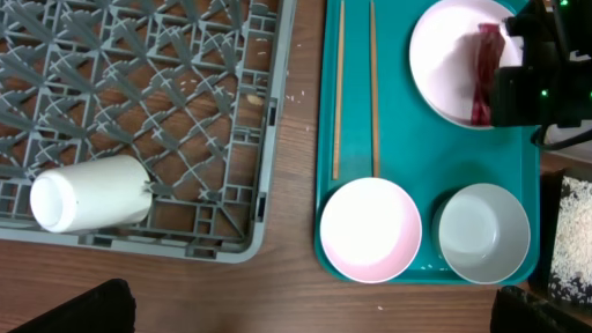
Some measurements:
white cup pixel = [90, 194]
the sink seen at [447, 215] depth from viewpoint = sink not found
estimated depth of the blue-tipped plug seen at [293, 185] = no blue-tipped plug in this image
